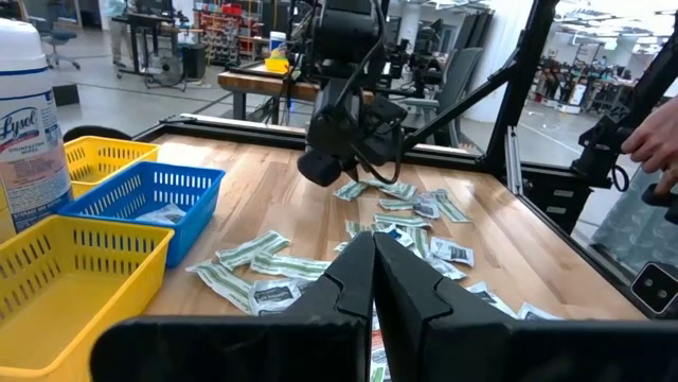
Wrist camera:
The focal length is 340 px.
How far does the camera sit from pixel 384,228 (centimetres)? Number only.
48
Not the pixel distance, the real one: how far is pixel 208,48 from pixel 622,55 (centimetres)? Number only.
478
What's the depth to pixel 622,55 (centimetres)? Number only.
354
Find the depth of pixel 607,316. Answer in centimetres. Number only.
37
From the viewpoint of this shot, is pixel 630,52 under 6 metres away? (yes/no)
yes
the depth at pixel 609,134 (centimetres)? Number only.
74
